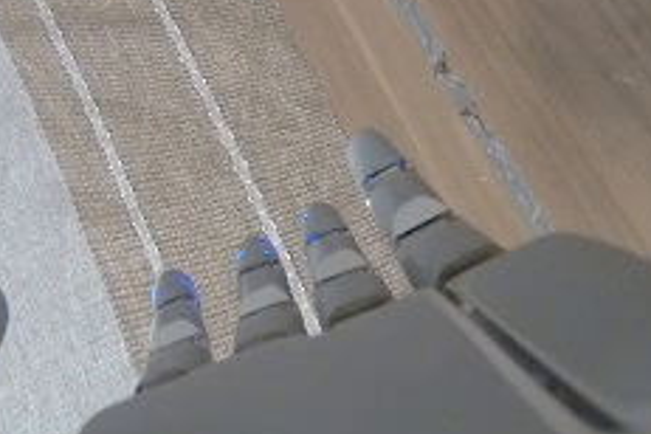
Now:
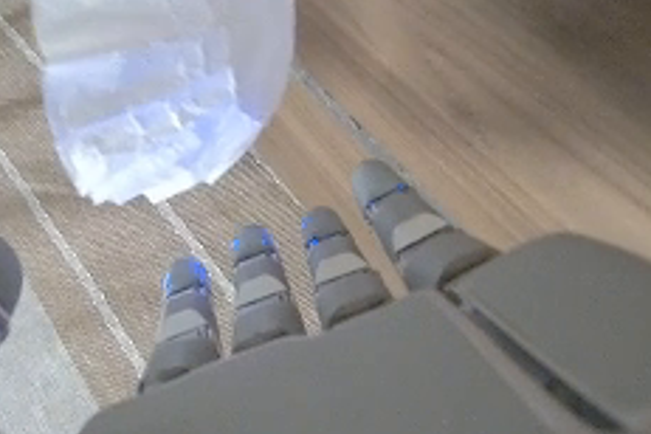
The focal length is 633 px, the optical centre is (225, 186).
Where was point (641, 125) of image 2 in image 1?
out of view
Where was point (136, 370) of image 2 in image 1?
[74, 82]
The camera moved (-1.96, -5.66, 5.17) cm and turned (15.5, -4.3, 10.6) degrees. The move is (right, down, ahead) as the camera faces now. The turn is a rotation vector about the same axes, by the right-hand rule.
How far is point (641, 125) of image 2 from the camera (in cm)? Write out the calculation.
In image 1: out of view, so can't triangulate
Depth by eye ≈ 13.7 cm
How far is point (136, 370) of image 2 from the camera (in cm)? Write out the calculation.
In image 1: (74, 82)
Lens distortion: small, but non-square pixels can throw off triangulation
Depth by eye ≈ 59.7 cm
